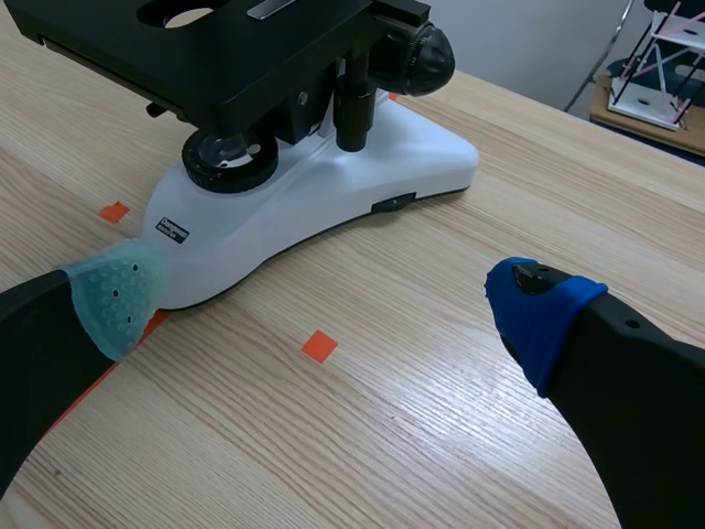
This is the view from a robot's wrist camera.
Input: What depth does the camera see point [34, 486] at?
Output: ~24.9 cm
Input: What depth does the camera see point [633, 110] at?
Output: ~98.9 cm
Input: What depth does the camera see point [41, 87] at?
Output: ~45.5 cm
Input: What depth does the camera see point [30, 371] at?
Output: ~8.2 cm
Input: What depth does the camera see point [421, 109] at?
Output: ~48.6 cm
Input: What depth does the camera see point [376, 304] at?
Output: ~33.6 cm
